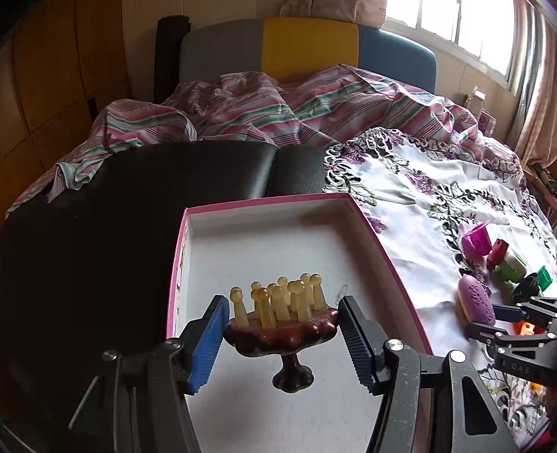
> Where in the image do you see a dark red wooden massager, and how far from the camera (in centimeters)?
(284, 326), 9.0 centimetres
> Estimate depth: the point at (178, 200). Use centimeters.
30.1 centimetres
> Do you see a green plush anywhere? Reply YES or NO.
NO
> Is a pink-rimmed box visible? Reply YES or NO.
YES
